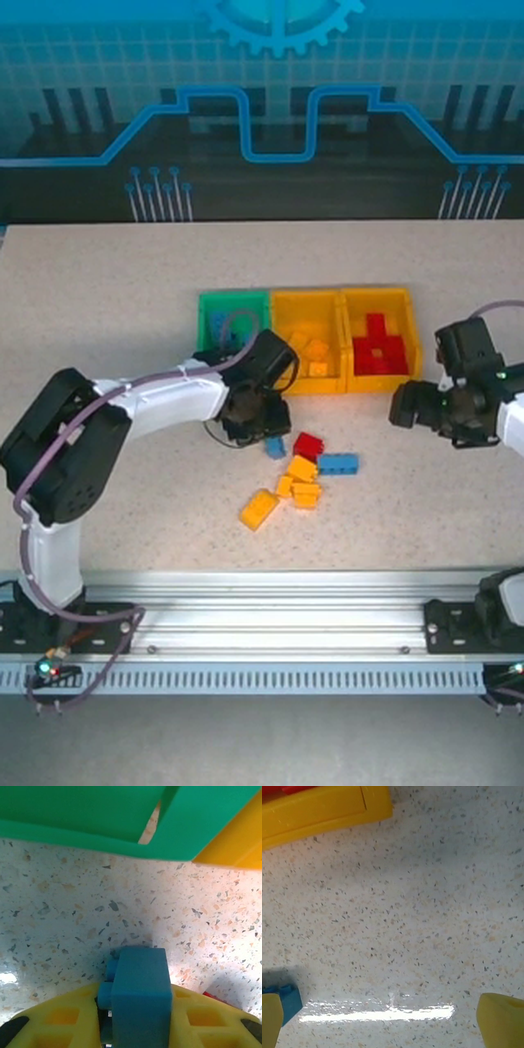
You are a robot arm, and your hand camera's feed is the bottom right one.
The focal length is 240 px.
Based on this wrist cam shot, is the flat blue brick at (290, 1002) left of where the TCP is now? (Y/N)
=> Y.
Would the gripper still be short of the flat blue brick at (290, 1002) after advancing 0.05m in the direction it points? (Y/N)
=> Y.
